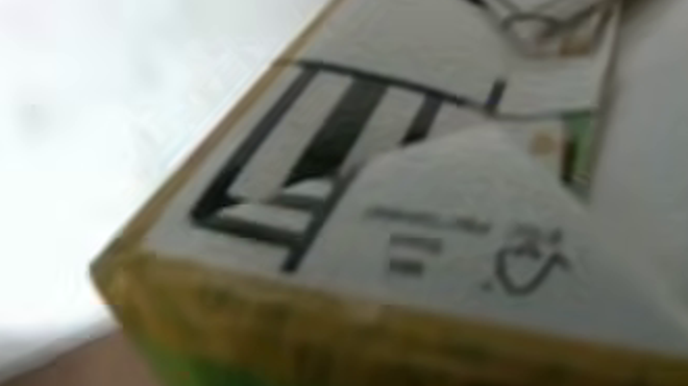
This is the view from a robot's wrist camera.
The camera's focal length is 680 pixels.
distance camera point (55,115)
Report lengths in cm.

27.1 centimetres.

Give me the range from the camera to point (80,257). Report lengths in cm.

It's 35.7 centimetres away.

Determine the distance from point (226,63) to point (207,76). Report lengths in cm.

Somewhere around 0.9 centimetres.

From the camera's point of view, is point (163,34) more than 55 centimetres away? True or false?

False

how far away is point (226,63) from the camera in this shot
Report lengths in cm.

The depth is 26.6 centimetres.

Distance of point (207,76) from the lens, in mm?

About 269 millimetres from the camera.

